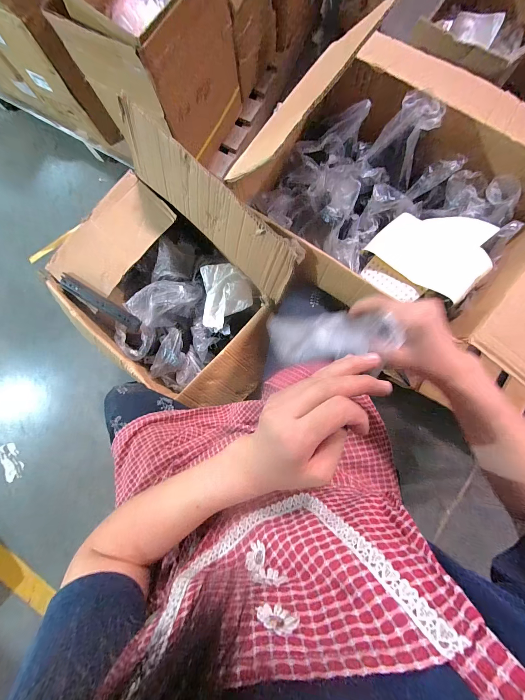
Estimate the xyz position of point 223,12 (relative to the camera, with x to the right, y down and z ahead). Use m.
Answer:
(-0.113, -0.986, 0.796)

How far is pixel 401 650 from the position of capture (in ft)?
0.540

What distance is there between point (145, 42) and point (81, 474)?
1474mm

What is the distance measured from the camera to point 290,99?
523mm

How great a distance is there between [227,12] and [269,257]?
0.863 meters

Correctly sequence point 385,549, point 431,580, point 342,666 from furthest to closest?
point 385,549, point 431,580, point 342,666

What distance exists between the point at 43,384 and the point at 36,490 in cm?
47.7

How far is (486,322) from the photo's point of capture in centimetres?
45.4

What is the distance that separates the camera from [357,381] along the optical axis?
8.82 inches

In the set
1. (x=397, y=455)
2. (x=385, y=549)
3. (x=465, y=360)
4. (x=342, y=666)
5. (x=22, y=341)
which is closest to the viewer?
(x=342, y=666)

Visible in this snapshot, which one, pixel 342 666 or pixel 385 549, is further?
pixel 385 549

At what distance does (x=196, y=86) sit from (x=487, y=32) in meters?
0.852

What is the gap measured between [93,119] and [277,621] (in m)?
1.413

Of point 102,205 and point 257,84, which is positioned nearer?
point 102,205

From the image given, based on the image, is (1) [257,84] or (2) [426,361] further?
(1) [257,84]

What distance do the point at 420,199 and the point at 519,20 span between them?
2.622ft

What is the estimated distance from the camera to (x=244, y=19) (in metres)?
0.858

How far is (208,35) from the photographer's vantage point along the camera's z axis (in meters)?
0.794

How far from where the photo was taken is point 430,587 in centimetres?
18.7

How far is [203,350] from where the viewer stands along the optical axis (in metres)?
0.698

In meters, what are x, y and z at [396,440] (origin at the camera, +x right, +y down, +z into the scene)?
(0.518, 0.350, 1.044)

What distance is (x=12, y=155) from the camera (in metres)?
1.289

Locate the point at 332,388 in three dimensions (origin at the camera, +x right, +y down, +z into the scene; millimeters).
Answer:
(57, 32, 220)
